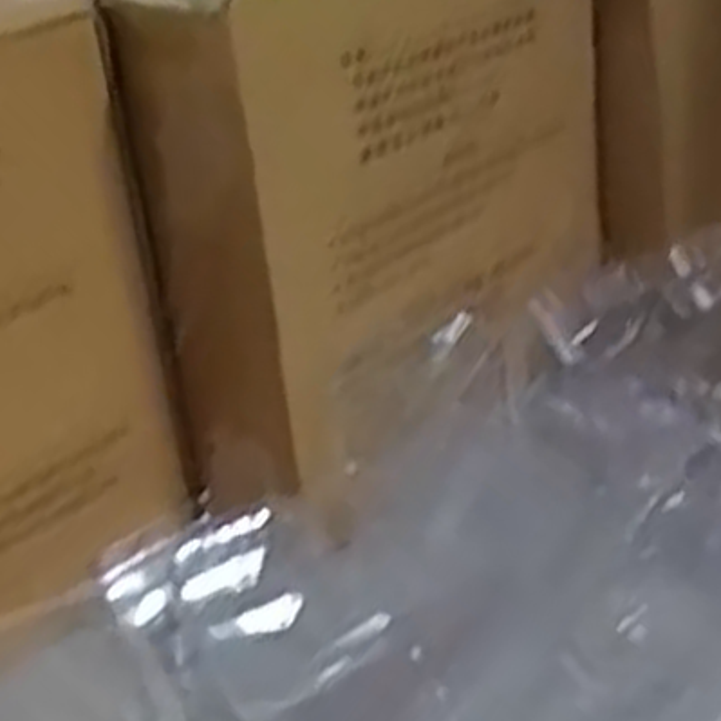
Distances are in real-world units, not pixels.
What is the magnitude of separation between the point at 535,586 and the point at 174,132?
0.25m

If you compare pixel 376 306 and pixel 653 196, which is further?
pixel 653 196

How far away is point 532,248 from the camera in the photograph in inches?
31.44

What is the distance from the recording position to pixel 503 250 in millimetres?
774

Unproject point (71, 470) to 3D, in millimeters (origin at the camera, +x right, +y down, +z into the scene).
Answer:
(-127, 48, 645)

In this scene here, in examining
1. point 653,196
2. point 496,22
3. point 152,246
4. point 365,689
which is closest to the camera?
point 365,689

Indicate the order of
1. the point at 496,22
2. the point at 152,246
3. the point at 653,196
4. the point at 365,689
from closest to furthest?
1. the point at 365,689
2. the point at 152,246
3. the point at 496,22
4. the point at 653,196

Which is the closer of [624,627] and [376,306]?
[624,627]

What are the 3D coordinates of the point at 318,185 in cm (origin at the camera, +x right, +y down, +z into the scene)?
(-1.9, -7.9, 63.6)

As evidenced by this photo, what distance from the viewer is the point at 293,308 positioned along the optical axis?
24.94 inches

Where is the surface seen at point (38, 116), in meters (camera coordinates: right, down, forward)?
(-0.132, -0.101, 0.591)

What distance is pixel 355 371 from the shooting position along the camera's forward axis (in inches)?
26.47

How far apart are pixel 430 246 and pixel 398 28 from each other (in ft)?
0.38

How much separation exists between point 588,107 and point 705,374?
7.19 inches

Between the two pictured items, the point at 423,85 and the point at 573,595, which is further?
the point at 423,85

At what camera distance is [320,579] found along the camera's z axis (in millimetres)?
650

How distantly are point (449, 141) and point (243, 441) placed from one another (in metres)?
0.18

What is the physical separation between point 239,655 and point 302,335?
0.14 metres

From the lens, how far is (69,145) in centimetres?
60.4

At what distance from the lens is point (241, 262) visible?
24.73 inches

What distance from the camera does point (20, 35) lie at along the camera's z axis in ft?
1.90

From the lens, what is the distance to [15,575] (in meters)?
0.64

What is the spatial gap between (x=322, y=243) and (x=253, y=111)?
0.07m
